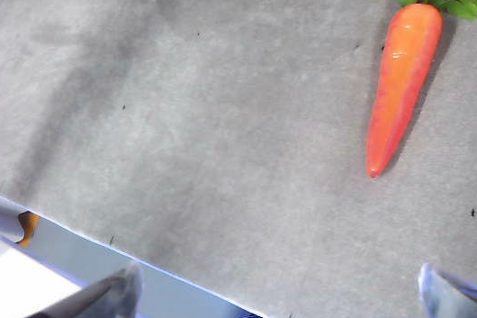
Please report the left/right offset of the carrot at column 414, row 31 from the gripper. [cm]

Right: 10.2 cm

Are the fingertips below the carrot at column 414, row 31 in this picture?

Yes

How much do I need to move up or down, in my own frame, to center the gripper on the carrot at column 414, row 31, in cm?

Up: 7.7 cm

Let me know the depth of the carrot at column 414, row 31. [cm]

~31.8 cm

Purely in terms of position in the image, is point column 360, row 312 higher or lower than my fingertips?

Lower

